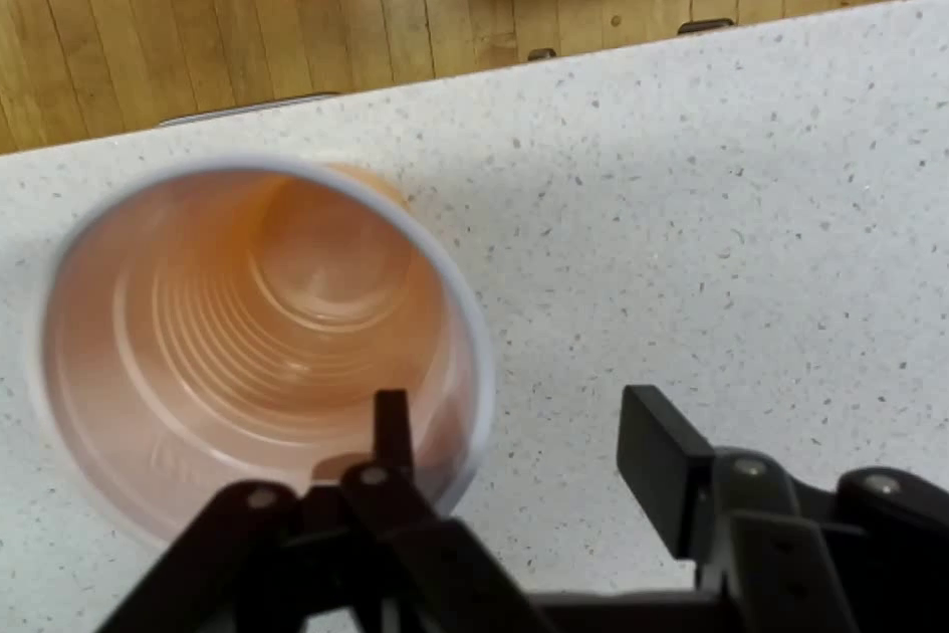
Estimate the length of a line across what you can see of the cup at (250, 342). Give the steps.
Real size ≈ 8.9 cm
Opposite edges: (36, 365), (481, 319)
Apparent size = √((481 - 36)² + (365 - 319)²) = 447 px
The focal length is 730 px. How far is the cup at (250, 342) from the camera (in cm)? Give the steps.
Distance from the camera = focal length × real size / apparent size = 730 × 8.9 / 447 = 14.5 cm
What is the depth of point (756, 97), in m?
0.23
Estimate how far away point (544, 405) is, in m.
0.27
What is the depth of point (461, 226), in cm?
24.8
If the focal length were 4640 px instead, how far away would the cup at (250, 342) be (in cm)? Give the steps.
Distance from the camera = focal length × real size / apparent size = 4640 × 8.9 / 447 = 92.4 cm
